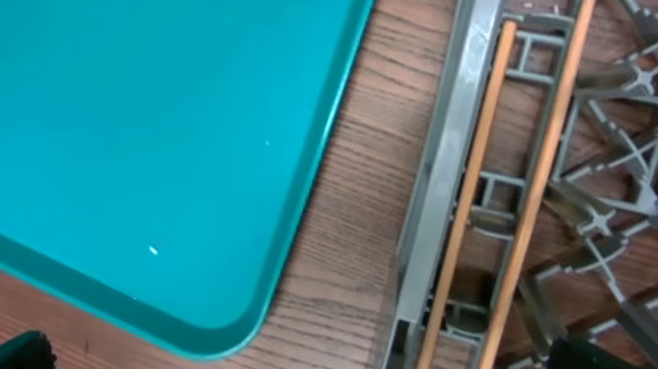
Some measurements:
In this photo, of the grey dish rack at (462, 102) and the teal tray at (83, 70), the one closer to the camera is the grey dish rack.
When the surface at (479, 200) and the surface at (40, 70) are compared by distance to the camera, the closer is the surface at (479, 200).
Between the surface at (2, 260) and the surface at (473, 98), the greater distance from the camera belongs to the surface at (2, 260).
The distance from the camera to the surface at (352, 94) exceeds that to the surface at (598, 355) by 20.7cm.
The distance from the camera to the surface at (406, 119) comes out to 28.8cm.
